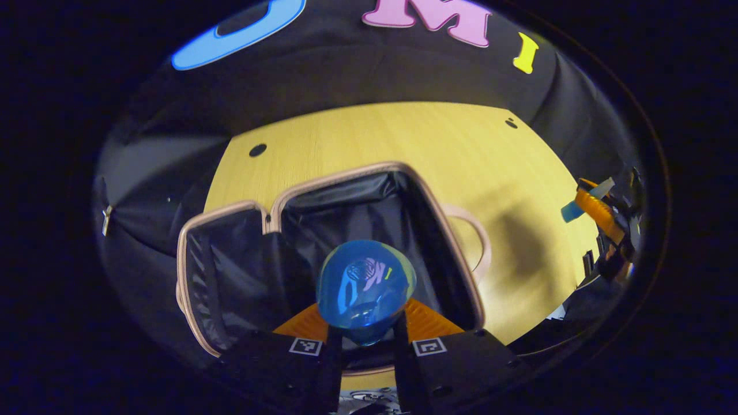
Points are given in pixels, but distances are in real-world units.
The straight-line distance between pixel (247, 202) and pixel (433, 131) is 48 centimeters.
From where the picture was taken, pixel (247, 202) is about 26 centimeters away.
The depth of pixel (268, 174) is 38 centimeters.
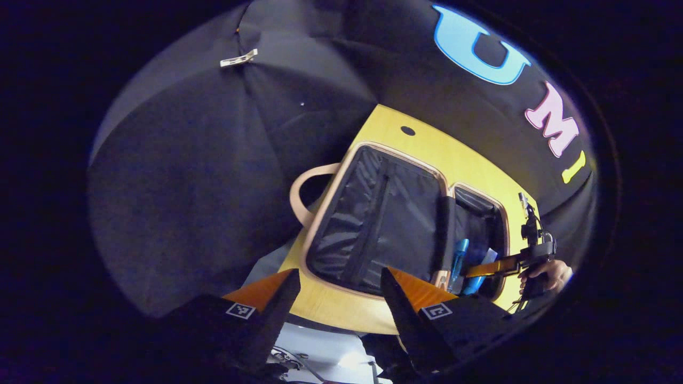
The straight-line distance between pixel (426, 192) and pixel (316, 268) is 29 centimeters.
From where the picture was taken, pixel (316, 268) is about 25 centimeters away.
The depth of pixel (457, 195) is 37 centimeters.
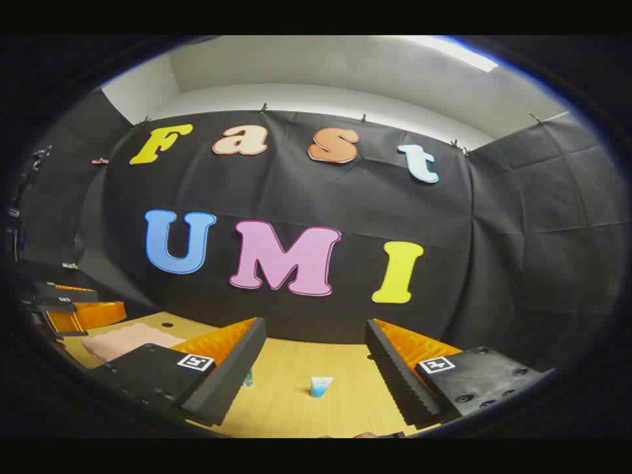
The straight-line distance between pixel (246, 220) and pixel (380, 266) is 53 centimeters.
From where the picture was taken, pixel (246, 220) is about 69 centimeters away.
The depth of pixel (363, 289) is 70 centimeters.
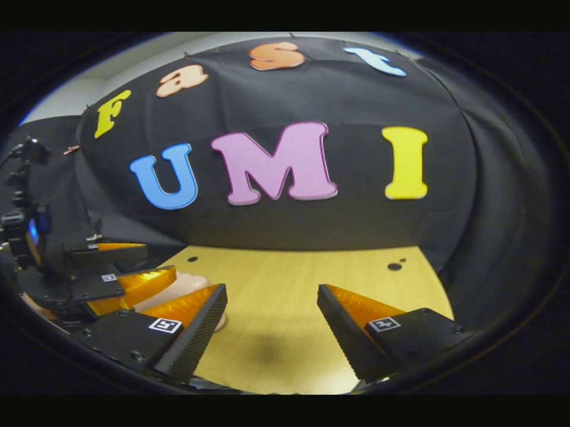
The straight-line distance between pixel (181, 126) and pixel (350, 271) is 86 centimeters.
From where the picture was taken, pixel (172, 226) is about 75 centimeters away.
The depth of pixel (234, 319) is 42 centimeters.
